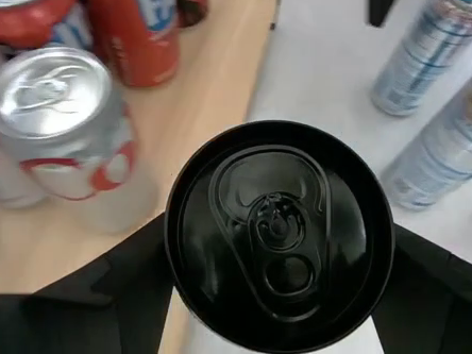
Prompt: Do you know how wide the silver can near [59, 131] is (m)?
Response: about 0.057 m

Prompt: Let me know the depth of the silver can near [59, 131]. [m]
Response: about 0.149 m

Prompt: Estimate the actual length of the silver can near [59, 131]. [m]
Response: about 0.125 m

